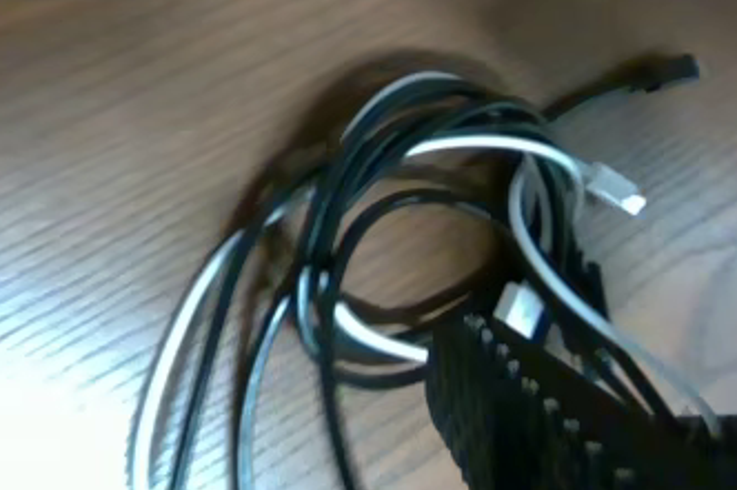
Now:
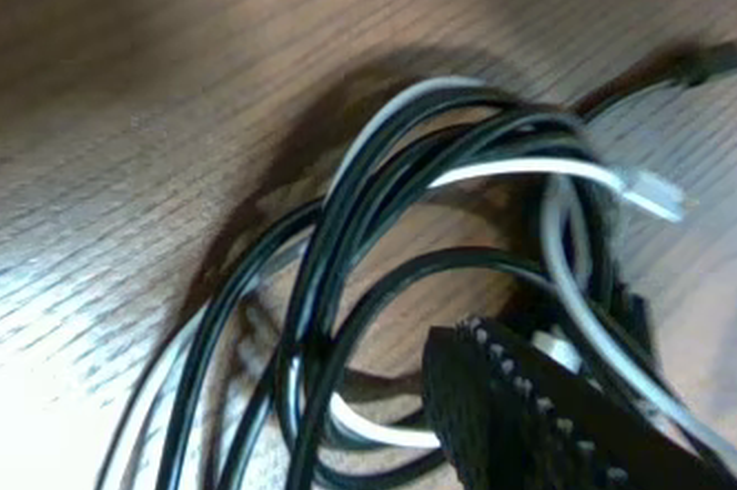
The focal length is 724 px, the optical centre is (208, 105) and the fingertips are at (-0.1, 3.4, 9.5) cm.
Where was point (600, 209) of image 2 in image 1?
[561, 190]
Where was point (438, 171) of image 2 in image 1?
[420, 139]
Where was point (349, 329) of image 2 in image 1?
[346, 246]
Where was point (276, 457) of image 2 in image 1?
[294, 354]
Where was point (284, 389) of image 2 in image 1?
[297, 292]
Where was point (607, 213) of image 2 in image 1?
[567, 194]
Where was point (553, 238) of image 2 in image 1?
[520, 209]
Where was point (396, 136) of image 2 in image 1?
[388, 112]
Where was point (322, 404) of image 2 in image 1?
[330, 307]
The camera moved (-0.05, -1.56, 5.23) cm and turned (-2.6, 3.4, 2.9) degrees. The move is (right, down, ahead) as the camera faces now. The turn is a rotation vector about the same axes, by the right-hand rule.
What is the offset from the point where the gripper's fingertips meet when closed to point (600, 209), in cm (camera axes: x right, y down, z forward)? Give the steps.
Same point in image 1: (561, 190)
Lens distortion: small
With the camera's turn undone = (561, 190) rotated by (2.6, -3.4, -2.9) degrees = (511, 139)
Shift in x = 511 - 600 = -89 px
Pixels from centre = 511 - 208 = 303 px
Depth = (focal length × move right - pixels from centre × move ahead) / shift = (724 × (-0.05) - 303 × 5.23) / (-89) = (-36.2 - 1584.69) / (-89) = -1620.89 / (-89) = 18.2 cm
Right of the camera = (x - centre x) × depth / focal length = (600 - 208) × 18.2 / 724 = 9.9 cm
Down from the camera = (y - centre y) × depth / focal length = (209 - 105) × 18.2 / 724 = 2.6 cm
From the fingertips = (right, down, depth) - fingertips = (9.9, 2.6, 18.2) - (-0.1, 3.4, 9.5) = (10.0, -0.8, 8.7) cm
If I closed now, would that point be between the fingertips? no
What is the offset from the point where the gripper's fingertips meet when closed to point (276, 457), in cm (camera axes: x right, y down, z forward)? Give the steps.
Same point in image 1: (294, 354)
Lens distortion: small
With the camera's turn undone = (294, 354) rotated by (2.6, -3.4, -2.9) degrees = (261, 313)
Shift in y = 313 - 457 = -144 px
Pixels from centre = 313 - 105 = 208 px
Depth = (focal length × move down - pixels from centre × move ahead) / shift = (724 × (-1.56) - 208 × 5.23) / (-144) = (-1129.44 - 1087.84) / (-144) = -2217.28 / (-144) = 15.4 cm
Right of the camera = (x - centre x) × depth / focal length = (276 - 208) × 15.4 / 724 = 1.4 cm
Down from the camera = (y - centre y) × depth / focal length = (457 - 105) × 15.4 / 724 = 7.5 cm
From the fingertips = (right, down, depth) - fingertips = (1.4, 7.5, 15.4) - (-0.1, 3.4, 9.5) = (1.5, 4.1, 5.9) cm
If I closed now, would that point be between the fingertips? no
